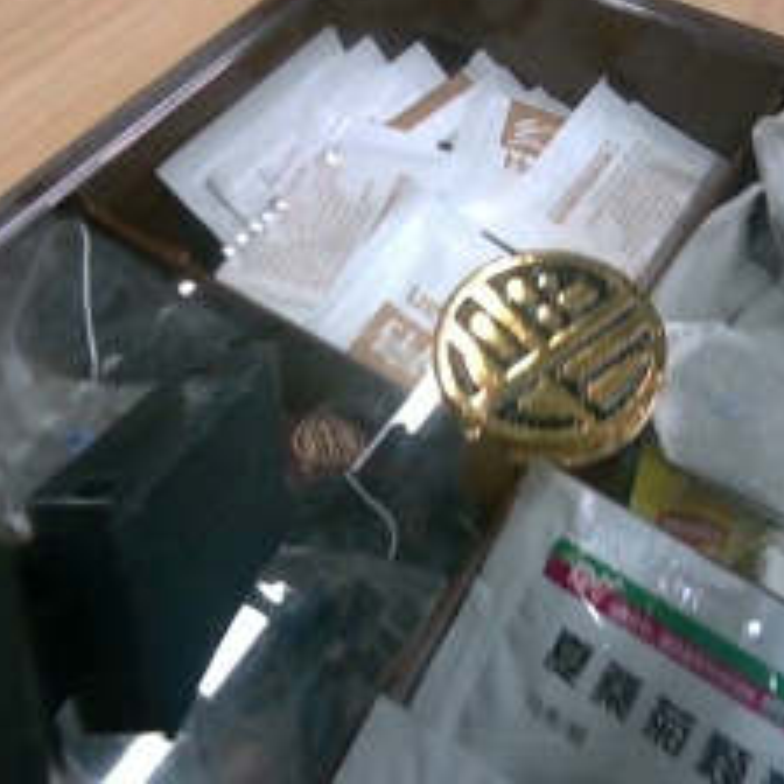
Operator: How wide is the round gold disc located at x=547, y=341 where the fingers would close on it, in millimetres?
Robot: 32 mm
